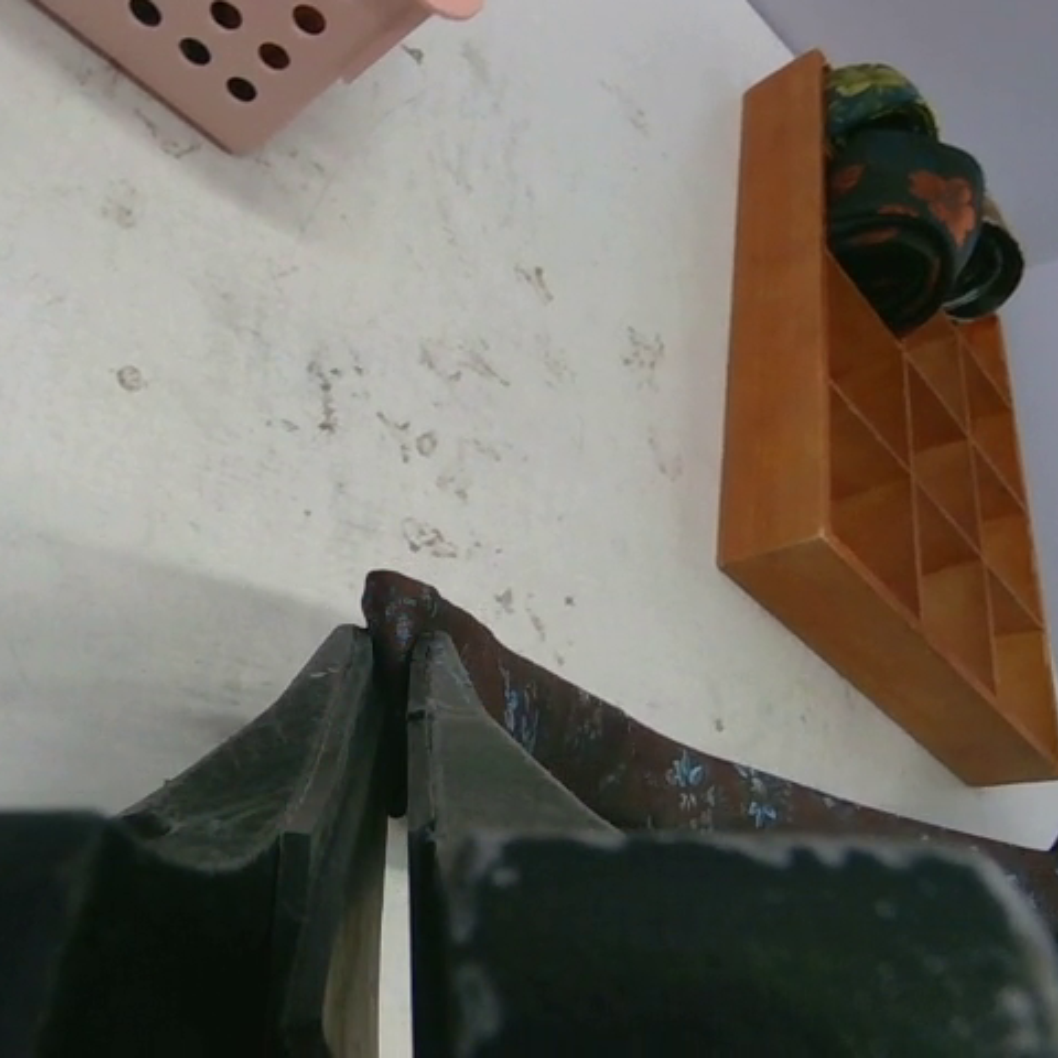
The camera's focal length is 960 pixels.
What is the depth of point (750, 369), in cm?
45.1
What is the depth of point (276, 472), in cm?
25.9
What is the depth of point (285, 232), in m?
0.285
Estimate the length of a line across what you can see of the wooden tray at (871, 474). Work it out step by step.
True size ≈ 37.9 cm
Opposite edges: (804, 57), (902, 726)
Apparent size = sqrt((902 - 804)^2 + (726 - 57)^2) = 676 px
